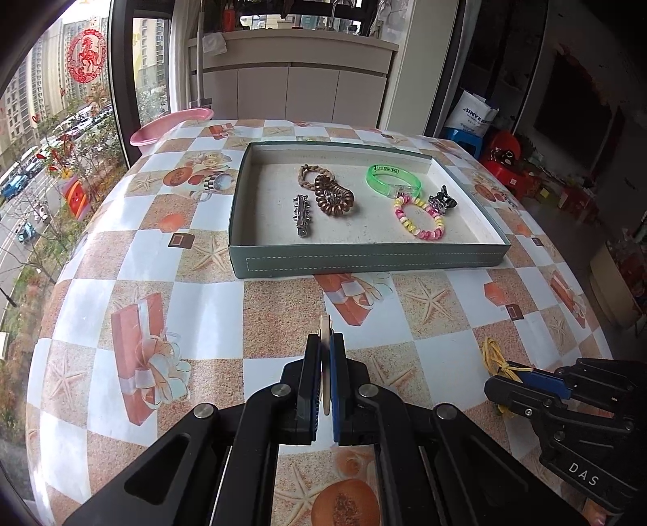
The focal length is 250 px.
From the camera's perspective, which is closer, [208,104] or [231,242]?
[231,242]

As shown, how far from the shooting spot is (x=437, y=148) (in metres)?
0.473

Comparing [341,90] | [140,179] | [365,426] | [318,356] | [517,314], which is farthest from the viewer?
[341,90]

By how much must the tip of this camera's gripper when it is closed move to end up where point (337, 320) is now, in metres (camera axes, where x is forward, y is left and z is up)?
(0.054, -0.009, 0.002)

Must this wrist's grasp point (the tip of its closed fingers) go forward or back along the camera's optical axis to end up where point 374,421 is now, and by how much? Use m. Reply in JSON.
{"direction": "back", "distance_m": 0.062}

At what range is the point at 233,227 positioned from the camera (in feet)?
0.623

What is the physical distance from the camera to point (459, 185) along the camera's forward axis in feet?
0.999

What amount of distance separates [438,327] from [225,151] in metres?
0.379

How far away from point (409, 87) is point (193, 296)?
4.960 ft

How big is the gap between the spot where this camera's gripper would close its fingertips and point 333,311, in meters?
0.060

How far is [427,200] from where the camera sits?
1.013ft

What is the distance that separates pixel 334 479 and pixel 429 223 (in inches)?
10.60

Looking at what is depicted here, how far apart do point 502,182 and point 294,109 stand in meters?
1.530

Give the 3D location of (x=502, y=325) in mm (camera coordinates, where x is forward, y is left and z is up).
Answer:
(198, -173, -48)

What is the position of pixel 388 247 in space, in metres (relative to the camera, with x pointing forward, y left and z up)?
(0.194, -0.049, 0.023)

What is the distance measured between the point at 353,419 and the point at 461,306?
182mm

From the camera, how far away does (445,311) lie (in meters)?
0.202

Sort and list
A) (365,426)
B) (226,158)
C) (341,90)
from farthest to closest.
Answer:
(341,90) → (226,158) → (365,426)

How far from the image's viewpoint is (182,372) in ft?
0.461

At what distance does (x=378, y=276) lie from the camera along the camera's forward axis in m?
0.216

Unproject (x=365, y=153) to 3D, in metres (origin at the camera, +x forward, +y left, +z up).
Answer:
(0.334, -0.058, 0.183)

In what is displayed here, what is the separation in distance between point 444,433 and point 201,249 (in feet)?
0.737

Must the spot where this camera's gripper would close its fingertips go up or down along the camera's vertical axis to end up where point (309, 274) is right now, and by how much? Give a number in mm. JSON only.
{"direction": "up", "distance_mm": 37}

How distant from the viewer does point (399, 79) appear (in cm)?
102.0

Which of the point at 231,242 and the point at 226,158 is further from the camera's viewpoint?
the point at 226,158

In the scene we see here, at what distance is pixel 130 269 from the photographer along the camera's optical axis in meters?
0.177

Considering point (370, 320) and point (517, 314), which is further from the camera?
point (517, 314)
